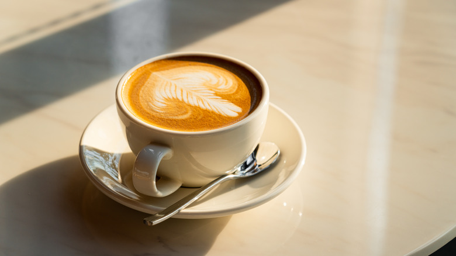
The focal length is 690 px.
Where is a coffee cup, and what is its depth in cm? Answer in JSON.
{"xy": [189, 118], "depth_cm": 44.3}
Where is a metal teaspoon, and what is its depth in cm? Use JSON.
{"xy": [242, 171], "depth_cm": 46.6}
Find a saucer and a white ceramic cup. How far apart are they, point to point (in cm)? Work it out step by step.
Saucer: pixel (216, 203), depth ≈ 44.1 cm
White ceramic cup: pixel (188, 145), depth ≈ 42.4 cm
Offset in the image plane ≈ 4.1 cm
Depth offset = 44.1 - 42.4 = 1.7 cm
Straight-line distance = √(offset in the image plane² + depth offset²) = √(4.1² + 1.7²) = 4.4 cm
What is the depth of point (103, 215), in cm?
44.1
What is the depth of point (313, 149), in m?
0.511
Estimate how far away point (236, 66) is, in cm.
49.7
